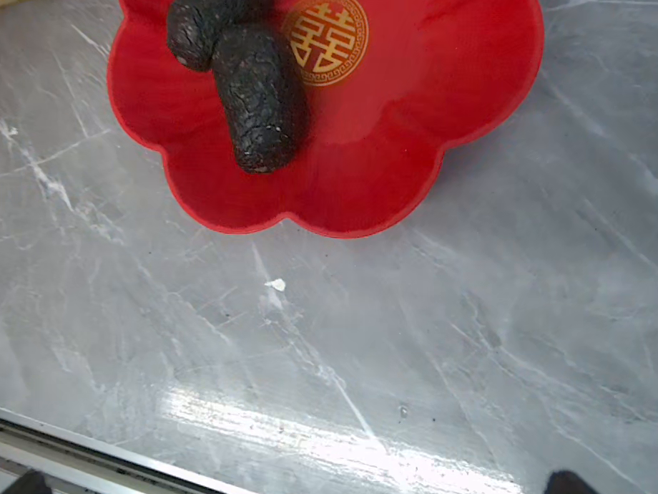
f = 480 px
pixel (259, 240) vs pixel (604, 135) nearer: Pixel (604, 135).
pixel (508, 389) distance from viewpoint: 27.6cm.
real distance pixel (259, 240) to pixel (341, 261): 5.6cm.
